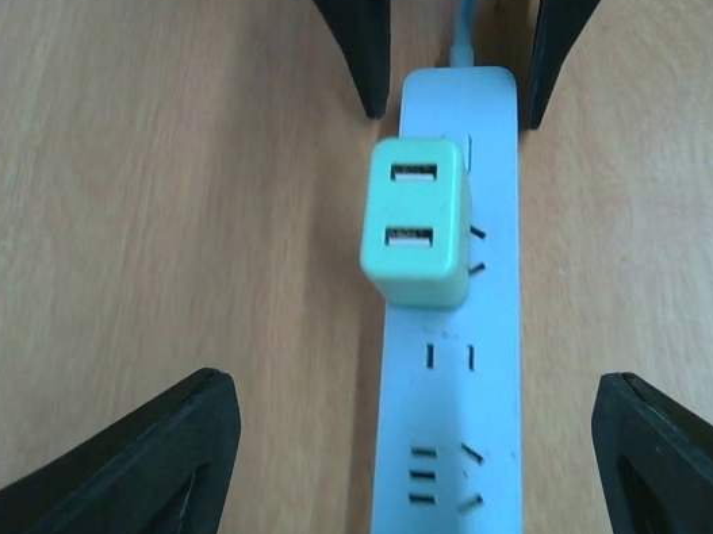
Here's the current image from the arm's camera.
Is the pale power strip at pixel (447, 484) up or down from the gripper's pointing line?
You'd move down.
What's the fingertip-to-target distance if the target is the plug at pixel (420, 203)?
About 5.6cm from the plug at pixel (420, 203).
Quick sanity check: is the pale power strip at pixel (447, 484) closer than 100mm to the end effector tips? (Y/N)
Y
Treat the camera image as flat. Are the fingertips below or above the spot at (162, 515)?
In the camera image, the fingertips are above the spot at (162, 515).
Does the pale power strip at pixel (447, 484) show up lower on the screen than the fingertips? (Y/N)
Y.
